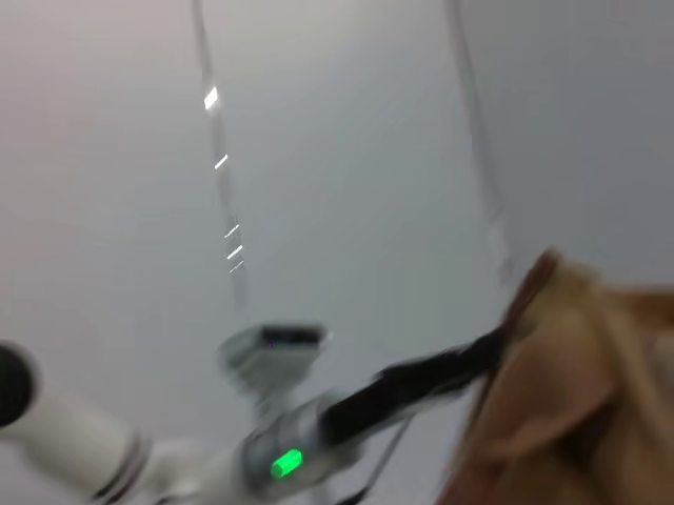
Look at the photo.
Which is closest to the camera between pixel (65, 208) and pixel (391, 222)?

Comparing pixel (65, 208) with pixel (391, 222), the nearer to the camera is pixel (65, 208).

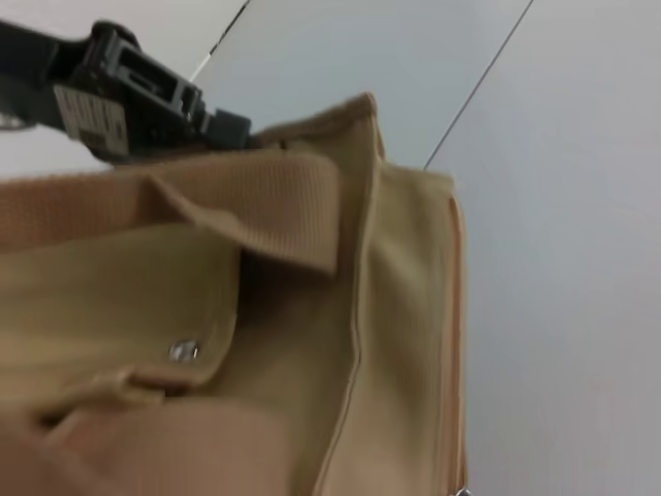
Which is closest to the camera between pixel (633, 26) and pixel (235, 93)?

Comparing pixel (633, 26) with pixel (235, 93), the nearer to the camera is pixel (633, 26).

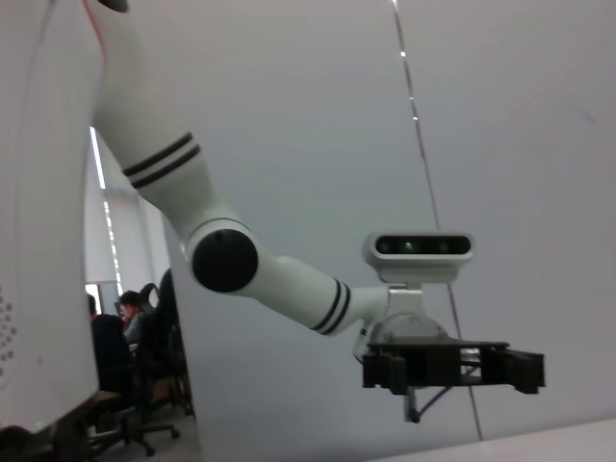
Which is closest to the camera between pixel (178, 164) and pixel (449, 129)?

Comparing pixel (178, 164) with pixel (449, 129), the nearer to the camera is pixel (178, 164).

